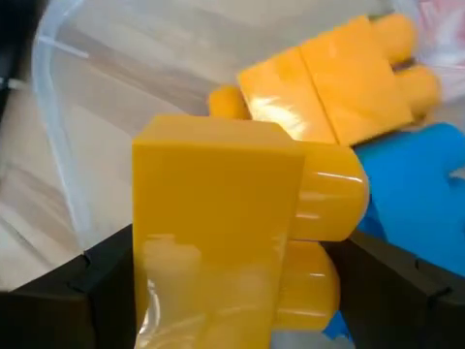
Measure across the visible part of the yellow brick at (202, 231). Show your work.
Physical size ≈ 3.6 cm
Endpoints: (133, 231), (286, 233)
Size in the image = √((286 − 133)² + (233 − 231)²) = 153 px
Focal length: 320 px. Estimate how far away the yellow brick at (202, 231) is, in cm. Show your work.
Depth = focal length × physical size ÷ size in the image = 320 × 3.6 ÷ 153 = 7.5 cm
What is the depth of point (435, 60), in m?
0.19
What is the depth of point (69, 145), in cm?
34.2
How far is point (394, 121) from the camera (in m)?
0.16
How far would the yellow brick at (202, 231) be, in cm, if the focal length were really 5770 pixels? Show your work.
Depth = focal length × physical size ÷ size in the image = 5770 × 3.6 ÷ 153 = 135.8 cm
